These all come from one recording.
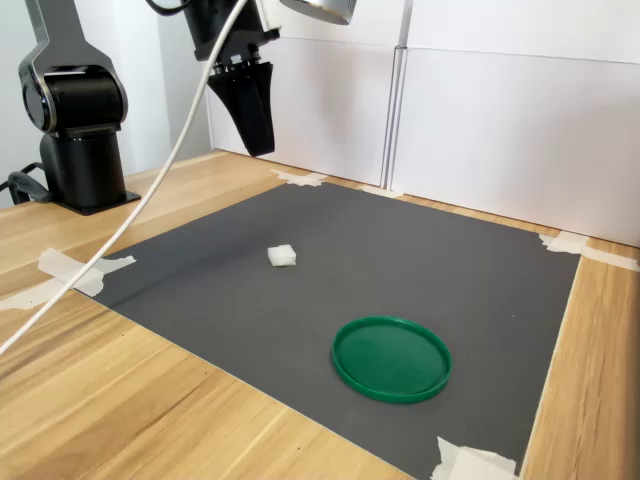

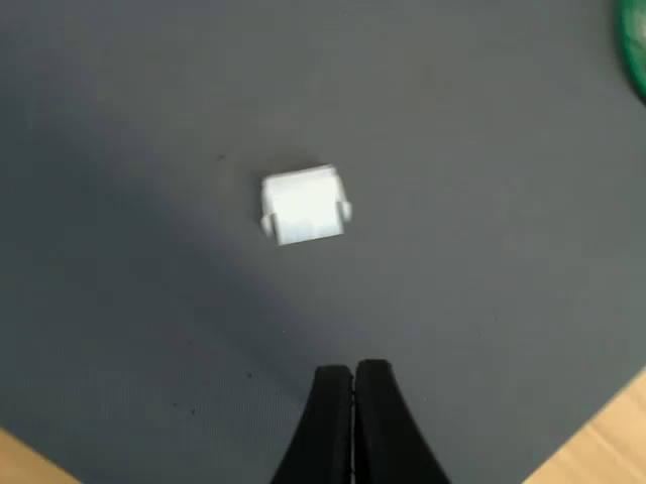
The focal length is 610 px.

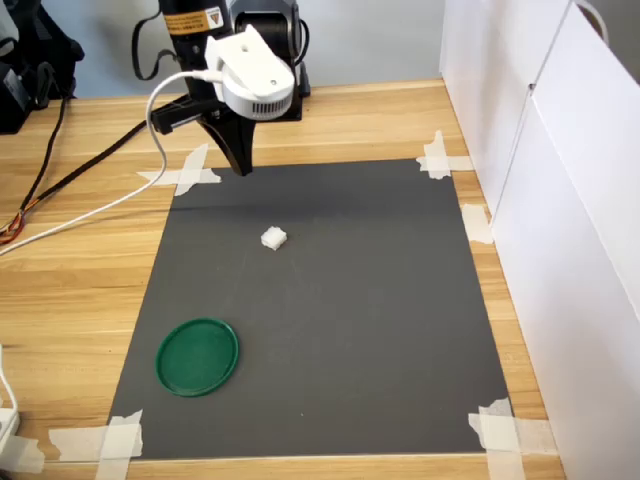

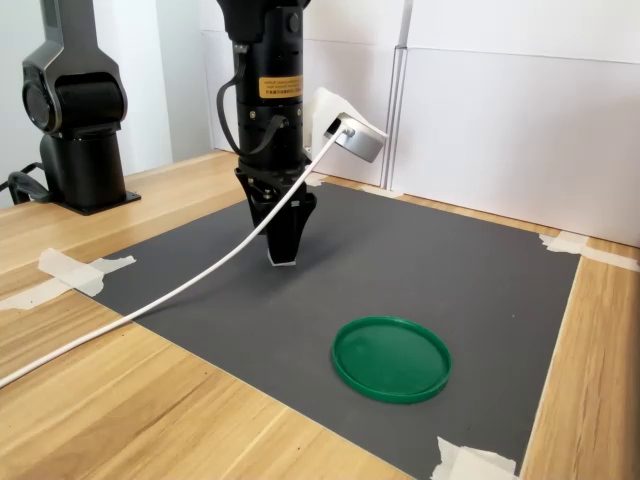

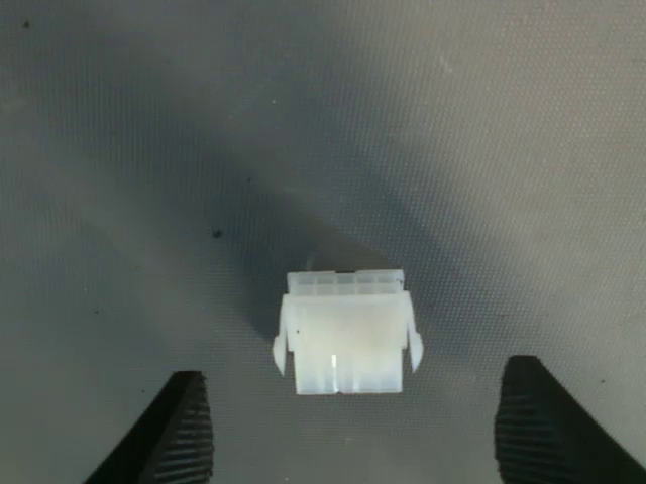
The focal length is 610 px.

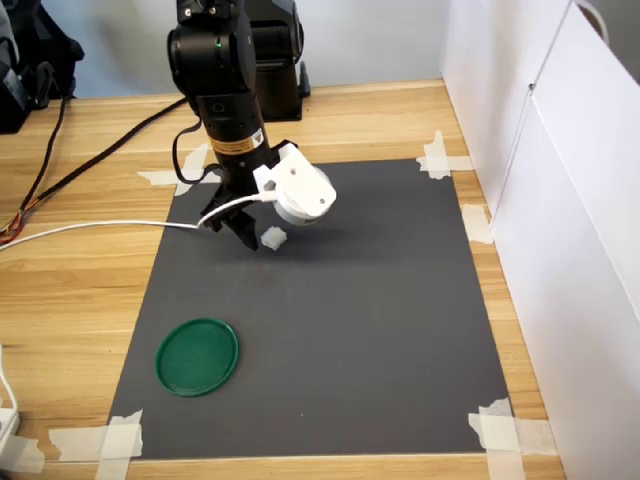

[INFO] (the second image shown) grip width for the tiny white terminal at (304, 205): 0.030 metres
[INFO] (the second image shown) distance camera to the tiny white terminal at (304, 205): 0.212 metres
